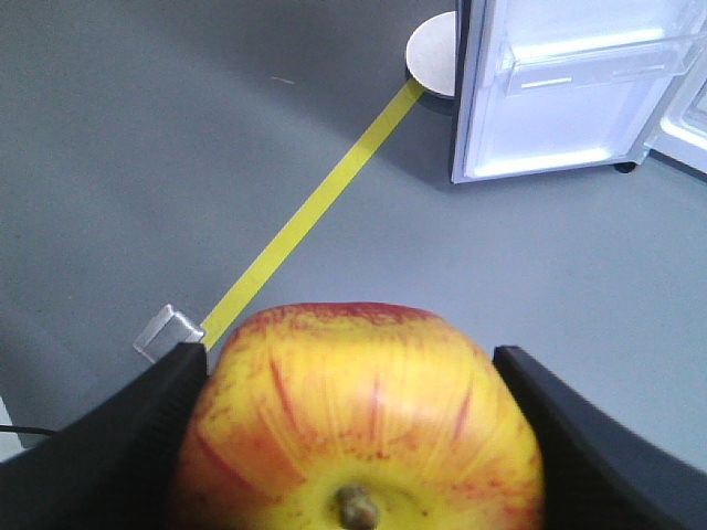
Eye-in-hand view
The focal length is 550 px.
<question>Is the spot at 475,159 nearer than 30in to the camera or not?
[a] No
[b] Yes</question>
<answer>a</answer>
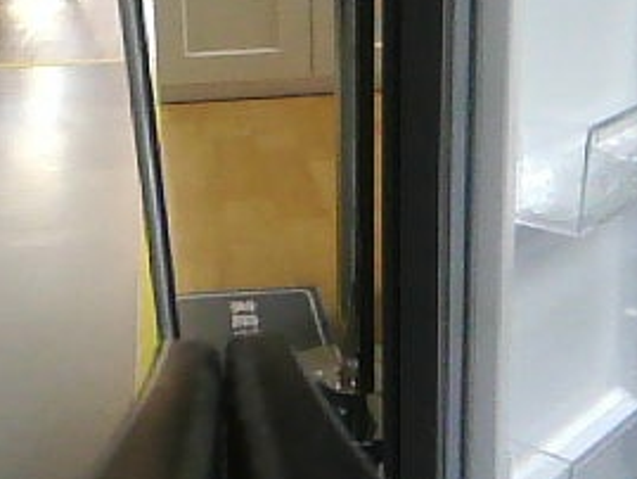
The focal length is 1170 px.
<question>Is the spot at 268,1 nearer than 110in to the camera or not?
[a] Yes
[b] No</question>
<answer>b</answer>
